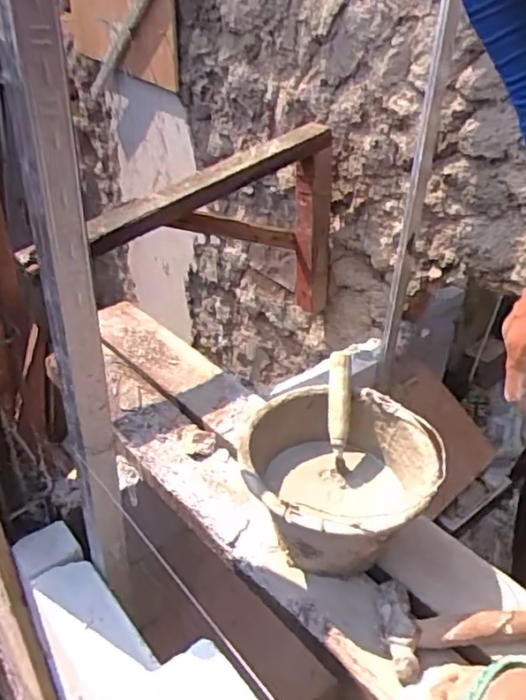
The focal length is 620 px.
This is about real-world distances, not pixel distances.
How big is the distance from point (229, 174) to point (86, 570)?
73.0cm

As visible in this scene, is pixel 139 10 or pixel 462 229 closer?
pixel 462 229

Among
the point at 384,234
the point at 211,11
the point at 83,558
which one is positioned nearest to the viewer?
the point at 83,558

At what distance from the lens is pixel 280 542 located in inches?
33.90

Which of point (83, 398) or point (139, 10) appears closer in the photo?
point (83, 398)

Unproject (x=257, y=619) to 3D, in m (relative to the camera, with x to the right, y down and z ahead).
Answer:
(-0.010, 0.488, 1.113)

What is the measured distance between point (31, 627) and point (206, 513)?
28.2 centimetres

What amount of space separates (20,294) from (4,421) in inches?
7.30

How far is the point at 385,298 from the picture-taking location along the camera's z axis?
53.90 inches

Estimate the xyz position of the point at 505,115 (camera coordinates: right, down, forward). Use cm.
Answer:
(39.7, -38.5, 101.6)

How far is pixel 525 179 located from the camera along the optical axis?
40.38 inches

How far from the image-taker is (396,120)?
3.874 ft

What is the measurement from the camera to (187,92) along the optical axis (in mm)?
1654

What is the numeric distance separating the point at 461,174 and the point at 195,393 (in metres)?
0.624

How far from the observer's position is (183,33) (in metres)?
1.573

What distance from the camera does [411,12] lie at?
1.076 metres

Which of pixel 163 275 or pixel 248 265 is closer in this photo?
pixel 248 265

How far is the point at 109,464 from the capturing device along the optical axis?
663mm

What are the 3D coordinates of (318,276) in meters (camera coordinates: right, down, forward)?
(0.128, -0.171, 1.438)

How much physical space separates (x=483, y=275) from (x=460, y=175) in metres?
0.185

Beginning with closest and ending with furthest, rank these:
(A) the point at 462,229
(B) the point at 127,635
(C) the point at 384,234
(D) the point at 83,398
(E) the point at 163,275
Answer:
1. (D) the point at 83,398
2. (B) the point at 127,635
3. (A) the point at 462,229
4. (C) the point at 384,234
5. (E) the point at 163,275

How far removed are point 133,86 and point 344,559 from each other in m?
1.516

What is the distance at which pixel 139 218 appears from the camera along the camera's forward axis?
1054 millimetres
